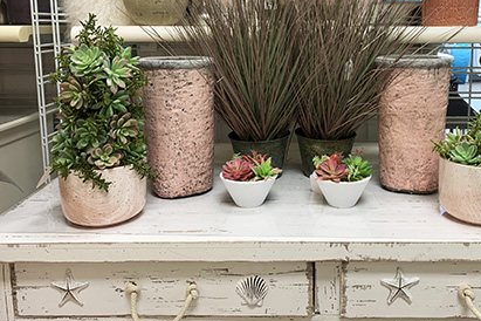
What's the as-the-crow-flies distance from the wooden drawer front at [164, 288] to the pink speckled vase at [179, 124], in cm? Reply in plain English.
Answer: Between the wooden drawer front at [164, 288] and the pink speckled vase at [179, 124], the distance is 27.8 centimeters.
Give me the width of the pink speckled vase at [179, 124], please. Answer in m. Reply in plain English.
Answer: Edge to edge, the pink speckled vase at [179, 124] spans 0.122 meters.
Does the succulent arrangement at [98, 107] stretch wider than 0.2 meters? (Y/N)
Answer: N
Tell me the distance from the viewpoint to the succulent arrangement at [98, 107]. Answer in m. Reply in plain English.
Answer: In camera coordinates, the succulent arrangement at [98, 107] has a depth of 1.085 meters.
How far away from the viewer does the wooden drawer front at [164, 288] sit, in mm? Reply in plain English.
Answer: The z-distance from the camera to the wooden drawer front at [164, 288] is 1081 millimeters.
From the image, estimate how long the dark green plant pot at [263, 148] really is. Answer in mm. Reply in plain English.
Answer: The true length of the dark green plant pot at [263, 148], not its pixel size, is 113 millimeters.
